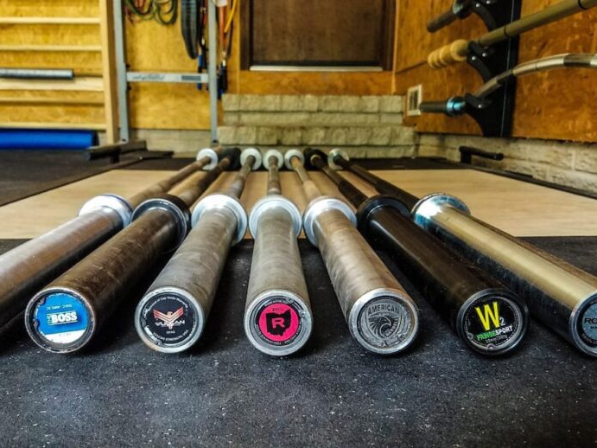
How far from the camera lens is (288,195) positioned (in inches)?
83.8

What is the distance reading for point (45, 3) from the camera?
16.0ft

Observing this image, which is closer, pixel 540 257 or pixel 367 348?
pixel 367 348

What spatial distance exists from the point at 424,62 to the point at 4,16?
4041 mm

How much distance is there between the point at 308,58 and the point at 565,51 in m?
2.87

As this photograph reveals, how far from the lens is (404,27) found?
4.53 m

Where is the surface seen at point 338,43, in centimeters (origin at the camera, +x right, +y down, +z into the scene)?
(37, -169, 482)

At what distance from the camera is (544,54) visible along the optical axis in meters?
2.45

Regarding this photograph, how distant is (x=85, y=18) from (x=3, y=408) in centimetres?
501

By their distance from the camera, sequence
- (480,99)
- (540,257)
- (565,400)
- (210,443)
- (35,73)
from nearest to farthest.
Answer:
(210,443), (565,400), (540,257), (480,99), (35,73)

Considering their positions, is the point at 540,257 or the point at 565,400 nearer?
the point at 565,400

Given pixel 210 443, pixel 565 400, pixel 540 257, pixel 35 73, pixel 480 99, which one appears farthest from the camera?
pixel 35 73

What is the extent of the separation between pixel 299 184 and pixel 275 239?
1.54m

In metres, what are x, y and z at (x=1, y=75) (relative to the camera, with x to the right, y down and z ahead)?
(-2.85, -1.42, 4.76)

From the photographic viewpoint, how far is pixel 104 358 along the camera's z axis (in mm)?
673

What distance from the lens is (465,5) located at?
2.74 m

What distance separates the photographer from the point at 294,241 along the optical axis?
974 millimetres

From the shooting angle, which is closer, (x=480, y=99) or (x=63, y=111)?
(x=480, y=99)

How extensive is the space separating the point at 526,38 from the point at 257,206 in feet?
6.82

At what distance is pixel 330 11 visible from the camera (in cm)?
475

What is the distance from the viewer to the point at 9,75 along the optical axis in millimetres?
4753

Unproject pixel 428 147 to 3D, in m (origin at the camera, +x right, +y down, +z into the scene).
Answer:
(1.06, -0.63, 4.27)

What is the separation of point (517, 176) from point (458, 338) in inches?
78.6
